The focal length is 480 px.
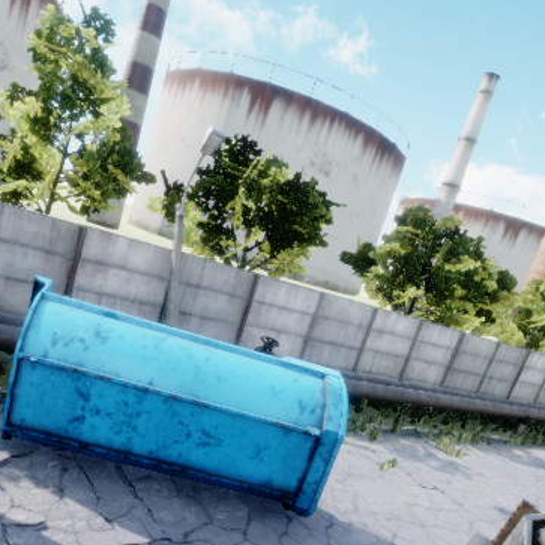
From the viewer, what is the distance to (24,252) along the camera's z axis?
43.2ft

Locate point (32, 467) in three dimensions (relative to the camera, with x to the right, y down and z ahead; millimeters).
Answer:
(-4063, 3327, 7782)

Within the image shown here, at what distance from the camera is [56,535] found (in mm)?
6424

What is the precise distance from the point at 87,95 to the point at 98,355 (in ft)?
45.3

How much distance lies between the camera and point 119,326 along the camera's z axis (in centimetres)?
843

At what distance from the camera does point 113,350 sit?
7.94 meters

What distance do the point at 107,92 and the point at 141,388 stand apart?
15.2 meters

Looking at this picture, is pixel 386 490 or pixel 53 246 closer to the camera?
pixel 386 490

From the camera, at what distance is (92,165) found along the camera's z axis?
18403 millimetres

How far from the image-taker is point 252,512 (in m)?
8.48

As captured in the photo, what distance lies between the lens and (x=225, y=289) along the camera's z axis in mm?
16345

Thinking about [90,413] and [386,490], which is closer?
[90,413]

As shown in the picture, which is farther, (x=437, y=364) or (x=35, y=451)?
(x=437, y=364)

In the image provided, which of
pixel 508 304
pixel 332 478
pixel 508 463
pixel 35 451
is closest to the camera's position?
pixel 35 451

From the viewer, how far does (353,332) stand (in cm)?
1947

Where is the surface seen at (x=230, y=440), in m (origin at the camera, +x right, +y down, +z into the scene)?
(-0.73, 2.95, 8.01)

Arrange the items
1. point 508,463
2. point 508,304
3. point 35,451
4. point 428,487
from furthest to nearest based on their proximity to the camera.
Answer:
point 508,304 → point 508,463 → point 428,487 → point 35,451

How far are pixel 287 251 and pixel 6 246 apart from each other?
469 inches

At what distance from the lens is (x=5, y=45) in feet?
240

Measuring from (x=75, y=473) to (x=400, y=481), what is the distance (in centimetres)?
817

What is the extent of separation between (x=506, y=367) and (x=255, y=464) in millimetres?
21203

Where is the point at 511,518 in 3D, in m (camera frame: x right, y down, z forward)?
(2.85, 2.95, 5.34)

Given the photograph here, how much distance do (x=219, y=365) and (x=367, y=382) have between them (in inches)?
414
